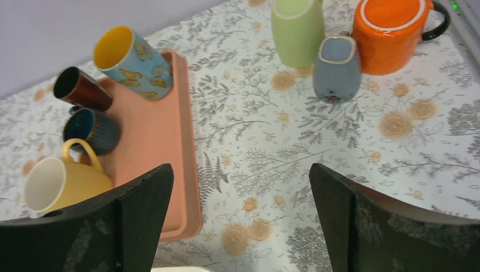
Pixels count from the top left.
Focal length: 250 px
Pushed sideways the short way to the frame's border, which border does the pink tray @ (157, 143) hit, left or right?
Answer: left
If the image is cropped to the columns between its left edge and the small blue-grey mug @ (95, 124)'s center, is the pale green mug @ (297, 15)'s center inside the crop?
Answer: no
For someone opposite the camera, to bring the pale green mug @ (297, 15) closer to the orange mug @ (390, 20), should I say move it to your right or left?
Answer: left
